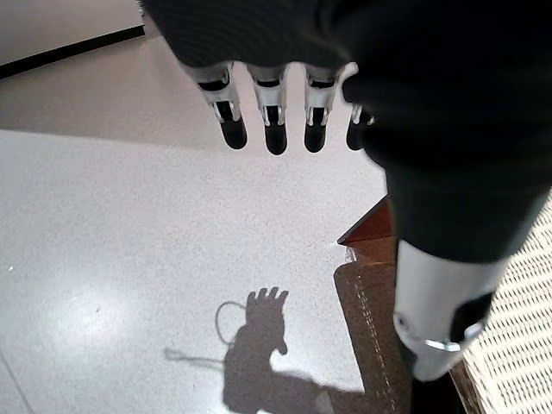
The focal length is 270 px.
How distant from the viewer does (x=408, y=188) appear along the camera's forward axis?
6.5 centimetres

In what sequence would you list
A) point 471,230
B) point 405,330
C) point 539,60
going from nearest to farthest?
point 539,60 < point 471,230 < point 405,330

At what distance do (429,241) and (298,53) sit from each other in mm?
57

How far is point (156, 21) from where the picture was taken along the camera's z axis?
0.223 feet

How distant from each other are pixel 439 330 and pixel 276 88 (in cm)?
14.2

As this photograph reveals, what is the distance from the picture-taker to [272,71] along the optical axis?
13.7 cm

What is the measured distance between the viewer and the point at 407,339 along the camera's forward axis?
9.5 centimetres

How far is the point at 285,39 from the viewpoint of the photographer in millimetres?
61

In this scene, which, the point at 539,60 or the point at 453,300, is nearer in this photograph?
the point at 539,60

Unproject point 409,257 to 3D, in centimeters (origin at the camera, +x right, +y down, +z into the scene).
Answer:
(3.6, 1.0, 7.7)

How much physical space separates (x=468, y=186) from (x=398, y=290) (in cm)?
4.5

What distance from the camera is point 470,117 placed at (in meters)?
0.049

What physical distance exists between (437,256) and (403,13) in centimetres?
5.5

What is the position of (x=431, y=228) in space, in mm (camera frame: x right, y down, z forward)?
(37, 2, 68)

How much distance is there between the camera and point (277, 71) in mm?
137

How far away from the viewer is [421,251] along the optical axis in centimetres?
7.3

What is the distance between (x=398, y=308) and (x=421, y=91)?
70 millimetres

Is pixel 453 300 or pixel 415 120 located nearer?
pixel 415 120

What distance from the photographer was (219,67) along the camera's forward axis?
101mm

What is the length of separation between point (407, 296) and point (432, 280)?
12 mm

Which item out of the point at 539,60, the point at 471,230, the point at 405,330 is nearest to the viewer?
the point at 539,60

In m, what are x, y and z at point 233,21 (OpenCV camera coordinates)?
(-0.011, -0.045, 0.061)

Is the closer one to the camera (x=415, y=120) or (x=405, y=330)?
(x=415, y=120)
